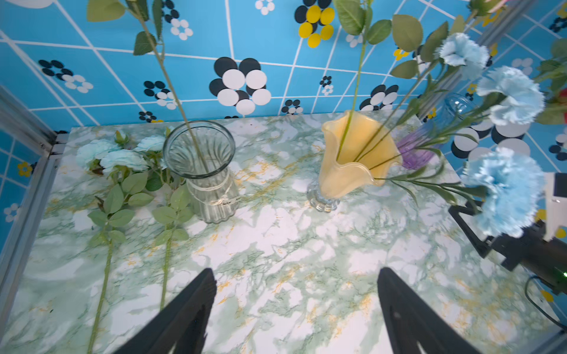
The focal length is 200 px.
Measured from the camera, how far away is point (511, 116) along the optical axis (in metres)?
0.247

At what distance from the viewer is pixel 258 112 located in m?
0.627

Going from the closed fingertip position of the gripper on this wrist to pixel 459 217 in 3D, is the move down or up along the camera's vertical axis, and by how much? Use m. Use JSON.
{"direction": "down", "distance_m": 0.032}

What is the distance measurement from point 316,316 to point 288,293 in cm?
6.8

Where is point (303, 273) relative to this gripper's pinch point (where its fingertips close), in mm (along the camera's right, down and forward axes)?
(24, 171, 340)

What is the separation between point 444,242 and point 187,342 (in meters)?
0.673

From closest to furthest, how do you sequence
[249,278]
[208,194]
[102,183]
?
[208,194] < [249,278] < [102,183]

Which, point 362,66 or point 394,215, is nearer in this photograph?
point 394,215

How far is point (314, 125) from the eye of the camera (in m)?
0.675

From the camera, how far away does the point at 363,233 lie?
0.515m

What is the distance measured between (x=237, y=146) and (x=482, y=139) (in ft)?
2.660

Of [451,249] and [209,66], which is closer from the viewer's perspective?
[209,66]

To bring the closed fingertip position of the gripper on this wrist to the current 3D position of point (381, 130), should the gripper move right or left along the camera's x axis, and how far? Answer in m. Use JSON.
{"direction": "right", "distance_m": 0.173}

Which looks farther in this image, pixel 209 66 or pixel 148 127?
pixel 148 127

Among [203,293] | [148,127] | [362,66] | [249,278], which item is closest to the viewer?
[203,293]

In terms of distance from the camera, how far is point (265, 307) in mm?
390

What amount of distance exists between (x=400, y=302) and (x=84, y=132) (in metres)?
0.699

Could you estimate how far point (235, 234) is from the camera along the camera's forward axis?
44.7cm

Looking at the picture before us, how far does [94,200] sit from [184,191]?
0.199m

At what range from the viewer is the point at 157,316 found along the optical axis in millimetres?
65

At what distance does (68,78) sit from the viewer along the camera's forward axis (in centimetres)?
40.5

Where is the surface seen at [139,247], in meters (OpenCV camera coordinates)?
(-0.308, 0.152, 0.396)

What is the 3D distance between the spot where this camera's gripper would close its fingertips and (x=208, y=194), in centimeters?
28.6

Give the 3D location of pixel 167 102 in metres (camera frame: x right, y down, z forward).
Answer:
(-0.325, -0.154, 0.511)

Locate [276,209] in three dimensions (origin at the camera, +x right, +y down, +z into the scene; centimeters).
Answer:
(-4.0, 10.1, 49.7)

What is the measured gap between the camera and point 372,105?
0.762 metres

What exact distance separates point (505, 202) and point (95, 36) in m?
0.634
